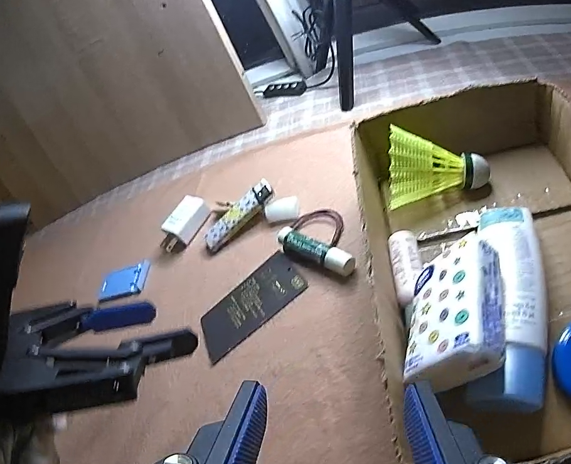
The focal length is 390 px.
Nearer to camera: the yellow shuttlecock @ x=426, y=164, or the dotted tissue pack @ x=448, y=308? the dotted tissue pack
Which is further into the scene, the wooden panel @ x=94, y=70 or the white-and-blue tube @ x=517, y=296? the wooden panel
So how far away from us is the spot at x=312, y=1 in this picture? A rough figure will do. around 47 cm
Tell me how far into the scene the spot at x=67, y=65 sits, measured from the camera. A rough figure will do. around 47 cm
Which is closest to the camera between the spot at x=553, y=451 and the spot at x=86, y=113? the spot at x=553, y=451
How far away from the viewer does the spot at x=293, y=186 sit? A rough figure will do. around 38 cm
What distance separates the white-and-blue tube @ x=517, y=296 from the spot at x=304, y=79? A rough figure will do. around 46 cm
